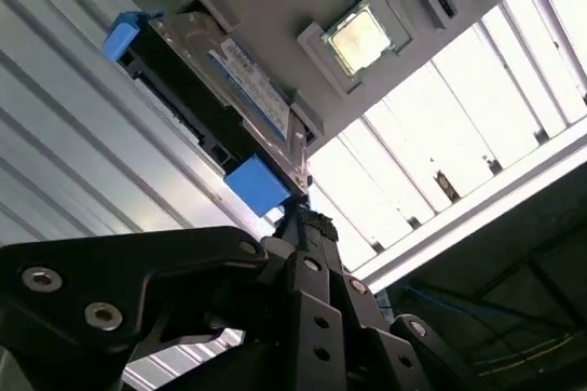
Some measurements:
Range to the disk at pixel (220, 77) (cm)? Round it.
20
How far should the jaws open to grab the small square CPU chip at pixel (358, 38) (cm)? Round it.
3
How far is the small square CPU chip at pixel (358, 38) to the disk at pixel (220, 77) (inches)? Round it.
5
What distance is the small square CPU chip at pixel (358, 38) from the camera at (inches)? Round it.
11
